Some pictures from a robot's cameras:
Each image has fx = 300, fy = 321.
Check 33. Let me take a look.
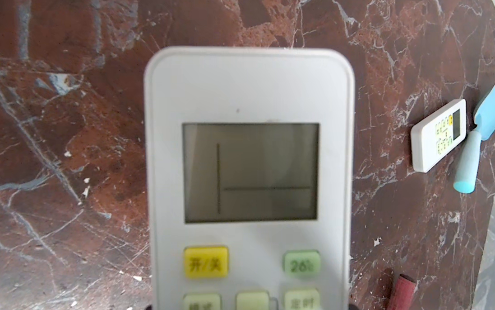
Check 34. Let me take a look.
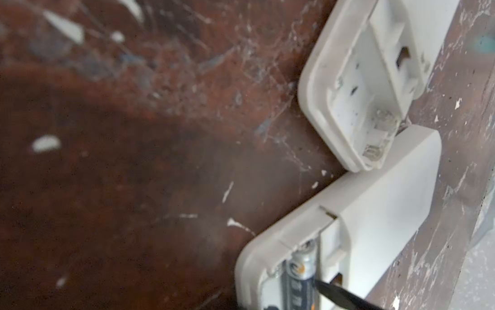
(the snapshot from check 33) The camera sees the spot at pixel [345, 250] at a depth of 0.084 metres.
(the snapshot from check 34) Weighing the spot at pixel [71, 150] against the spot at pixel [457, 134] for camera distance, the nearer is the spot at pixel [71, 150].
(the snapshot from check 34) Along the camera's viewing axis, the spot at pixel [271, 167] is 0.091 metres out.
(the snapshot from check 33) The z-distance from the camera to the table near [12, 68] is 0.140 metres.
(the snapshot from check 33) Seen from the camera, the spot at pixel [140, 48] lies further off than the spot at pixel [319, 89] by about 0.093 metres.
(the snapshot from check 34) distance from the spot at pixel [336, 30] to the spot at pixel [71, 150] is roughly 0.072 metres
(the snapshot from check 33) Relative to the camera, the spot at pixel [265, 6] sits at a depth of 0.218 metres.
